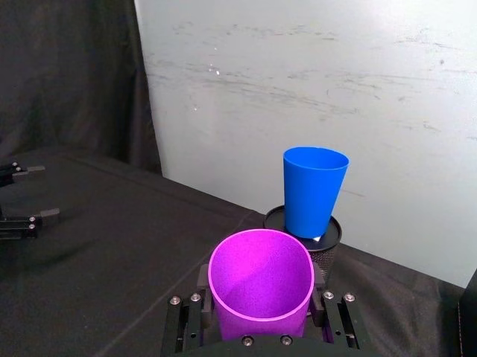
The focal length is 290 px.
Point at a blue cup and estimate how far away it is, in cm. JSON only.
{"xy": [314, 170], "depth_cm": 26.2}
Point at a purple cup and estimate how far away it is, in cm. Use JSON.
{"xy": [261, 268], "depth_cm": 16.9}
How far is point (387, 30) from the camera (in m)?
0.54
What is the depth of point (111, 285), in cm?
36.0
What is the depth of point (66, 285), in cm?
35.8
